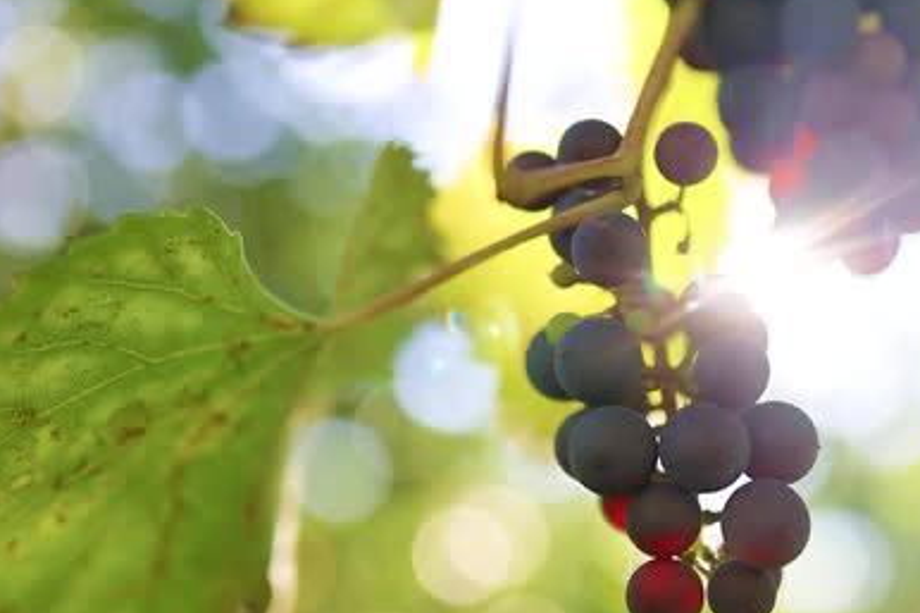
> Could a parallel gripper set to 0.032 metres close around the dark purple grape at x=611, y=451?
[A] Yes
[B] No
[A] Yes
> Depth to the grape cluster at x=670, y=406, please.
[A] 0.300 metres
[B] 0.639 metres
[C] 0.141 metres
[A] 0.300 metres
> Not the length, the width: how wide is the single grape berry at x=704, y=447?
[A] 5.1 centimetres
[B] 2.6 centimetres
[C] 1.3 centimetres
[C] 1.3 centimetres
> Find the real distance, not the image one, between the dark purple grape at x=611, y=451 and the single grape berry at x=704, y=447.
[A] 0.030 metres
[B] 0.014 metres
[B] 0.014 metres
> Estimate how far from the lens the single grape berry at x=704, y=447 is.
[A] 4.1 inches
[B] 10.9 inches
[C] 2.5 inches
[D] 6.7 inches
[B] 10.9 inches
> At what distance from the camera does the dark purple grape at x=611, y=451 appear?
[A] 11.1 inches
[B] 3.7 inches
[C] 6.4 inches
[A] 11.1 inches
